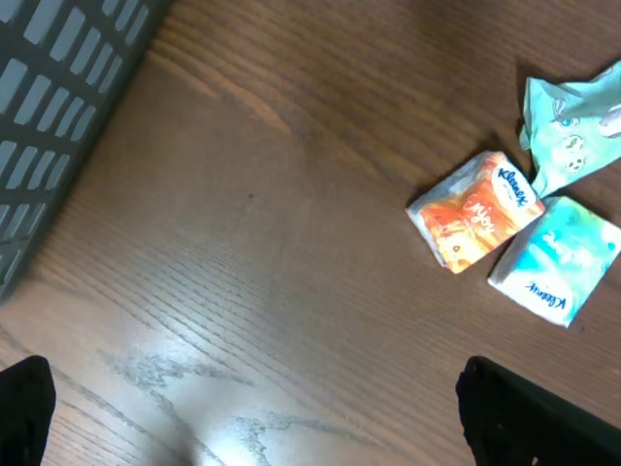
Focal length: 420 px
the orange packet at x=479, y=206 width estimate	7 centimetres
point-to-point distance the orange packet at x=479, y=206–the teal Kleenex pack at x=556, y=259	6 centimetres
